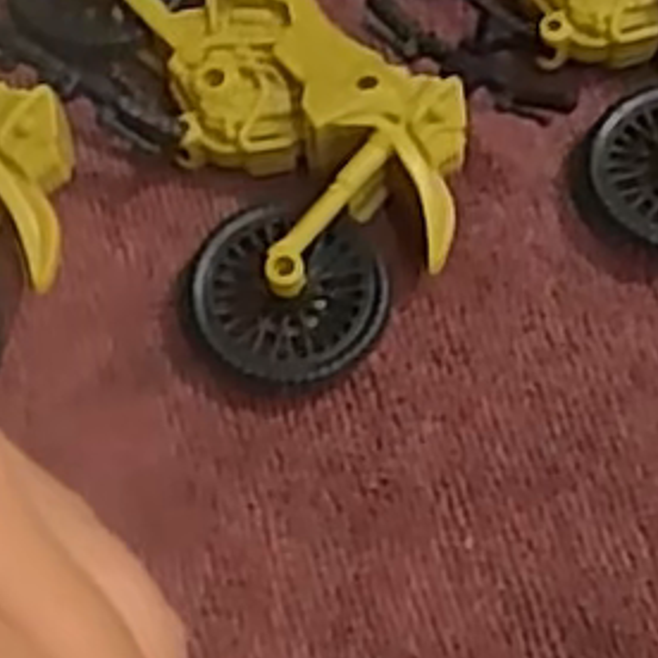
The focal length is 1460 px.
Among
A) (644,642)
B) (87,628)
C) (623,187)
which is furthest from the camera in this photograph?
(623,187)

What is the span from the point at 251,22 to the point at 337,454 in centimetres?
8.8

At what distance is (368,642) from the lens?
0.831ft

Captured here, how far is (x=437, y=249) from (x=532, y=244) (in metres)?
0.023

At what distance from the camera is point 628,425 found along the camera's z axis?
10.69 inches

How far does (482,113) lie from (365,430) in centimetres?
7.2

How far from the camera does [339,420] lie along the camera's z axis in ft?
0.887

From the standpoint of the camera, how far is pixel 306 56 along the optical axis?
0.923 ft

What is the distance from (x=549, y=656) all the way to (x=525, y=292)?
7.1 centimetres

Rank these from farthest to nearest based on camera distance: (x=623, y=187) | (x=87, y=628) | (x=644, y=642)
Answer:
(x=623, y=187), (x=644, y=642), (x=87, y=628)

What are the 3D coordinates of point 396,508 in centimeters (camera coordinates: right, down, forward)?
(1.2, 3.3, 26.4)

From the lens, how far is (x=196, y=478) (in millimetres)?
266

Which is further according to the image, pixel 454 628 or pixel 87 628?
pixel 454 628

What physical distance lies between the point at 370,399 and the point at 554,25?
0.084 meters

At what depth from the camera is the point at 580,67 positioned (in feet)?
0.989

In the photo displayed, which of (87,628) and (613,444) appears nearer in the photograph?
(87,628)

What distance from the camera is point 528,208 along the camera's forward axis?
291mm

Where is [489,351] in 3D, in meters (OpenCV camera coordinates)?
(0.030, 0.004, 0.278)

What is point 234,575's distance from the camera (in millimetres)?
257

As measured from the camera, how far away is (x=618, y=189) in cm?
28.5

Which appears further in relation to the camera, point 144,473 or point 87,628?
point 144,473

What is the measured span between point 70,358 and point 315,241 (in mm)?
52

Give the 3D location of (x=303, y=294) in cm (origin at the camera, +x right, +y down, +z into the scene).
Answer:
(-0.5, -0.6, 27.1)
